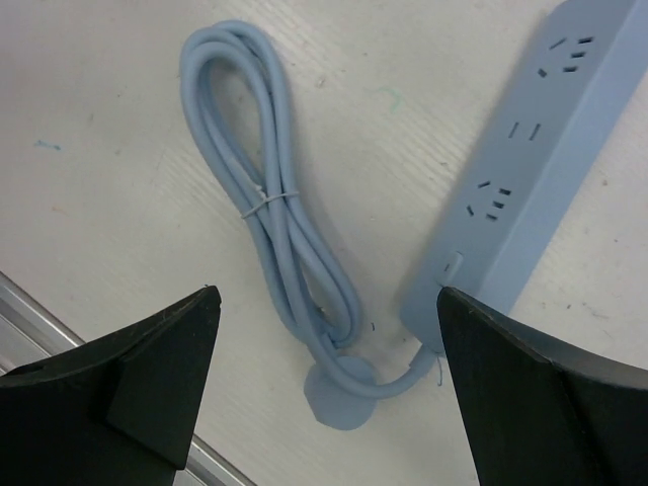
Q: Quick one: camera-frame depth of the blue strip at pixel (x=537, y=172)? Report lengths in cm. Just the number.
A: 16.6
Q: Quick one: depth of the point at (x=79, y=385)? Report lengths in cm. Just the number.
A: 6.8
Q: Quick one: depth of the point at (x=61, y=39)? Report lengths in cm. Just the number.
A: 21.8
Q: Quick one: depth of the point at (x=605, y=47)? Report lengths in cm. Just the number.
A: 15.6
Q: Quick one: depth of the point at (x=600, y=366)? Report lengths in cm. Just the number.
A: 7.6
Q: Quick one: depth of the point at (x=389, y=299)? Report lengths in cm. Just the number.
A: 22.4
